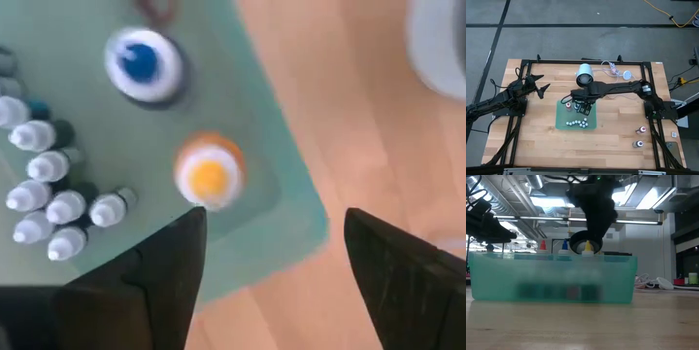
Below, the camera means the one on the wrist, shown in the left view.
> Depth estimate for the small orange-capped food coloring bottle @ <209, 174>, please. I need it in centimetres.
13.1 centimetres or so.
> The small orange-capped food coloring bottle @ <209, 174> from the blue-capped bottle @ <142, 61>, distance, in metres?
Close to 0.050 metres.
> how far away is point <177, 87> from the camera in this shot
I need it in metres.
Approximately 0.135 metres.
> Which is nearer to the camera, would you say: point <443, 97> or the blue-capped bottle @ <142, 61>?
The blue-capped bottle @ <142, 61>, it seems.
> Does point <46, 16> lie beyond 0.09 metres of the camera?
Yes.
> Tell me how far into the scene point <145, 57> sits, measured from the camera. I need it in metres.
0.121 metres.
